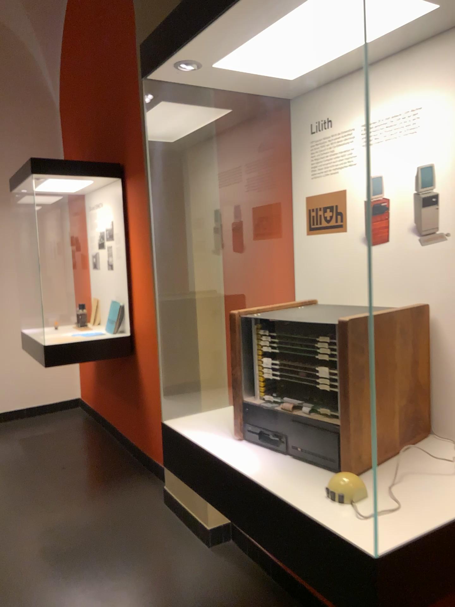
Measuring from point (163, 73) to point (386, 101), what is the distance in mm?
804

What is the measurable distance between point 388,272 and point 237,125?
43.1 inches

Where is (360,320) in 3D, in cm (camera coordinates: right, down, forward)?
(32, 5, 120)

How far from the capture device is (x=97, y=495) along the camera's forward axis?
3084 mm

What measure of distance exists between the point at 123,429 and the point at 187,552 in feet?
5.25

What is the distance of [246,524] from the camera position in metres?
1.22

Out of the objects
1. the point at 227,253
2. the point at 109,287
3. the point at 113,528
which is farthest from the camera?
the point at 109,287

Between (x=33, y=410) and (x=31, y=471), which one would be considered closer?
(x=31, y=471)

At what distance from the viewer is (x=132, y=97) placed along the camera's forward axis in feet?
10.4

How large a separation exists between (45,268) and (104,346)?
155 centimetres

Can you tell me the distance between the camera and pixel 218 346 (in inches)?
95.0

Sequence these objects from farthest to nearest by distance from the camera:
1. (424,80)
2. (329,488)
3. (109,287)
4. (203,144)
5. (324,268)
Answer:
(109,287), (203,144), (324,268), (329,488), (424,80)

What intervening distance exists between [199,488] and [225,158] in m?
1.47

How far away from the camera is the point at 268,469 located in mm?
1258

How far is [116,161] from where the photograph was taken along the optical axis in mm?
3518

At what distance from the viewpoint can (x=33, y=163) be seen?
3.50 meters

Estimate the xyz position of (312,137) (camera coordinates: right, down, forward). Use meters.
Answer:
(0.30, -0.56, 1.79)

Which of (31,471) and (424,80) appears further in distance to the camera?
(31,471)

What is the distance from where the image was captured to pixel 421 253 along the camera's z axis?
4.63 ft

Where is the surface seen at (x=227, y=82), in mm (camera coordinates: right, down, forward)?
(3, -660, 1569)

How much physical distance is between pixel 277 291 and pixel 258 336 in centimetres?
59

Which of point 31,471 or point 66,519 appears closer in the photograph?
point 66,519

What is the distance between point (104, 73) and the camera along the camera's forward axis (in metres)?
3.70
